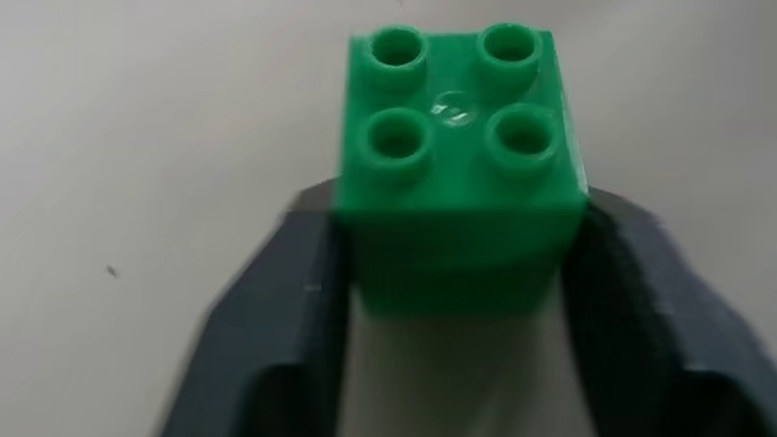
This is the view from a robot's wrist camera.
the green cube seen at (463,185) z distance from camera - 7.7 cm
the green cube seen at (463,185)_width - 3.3 cm
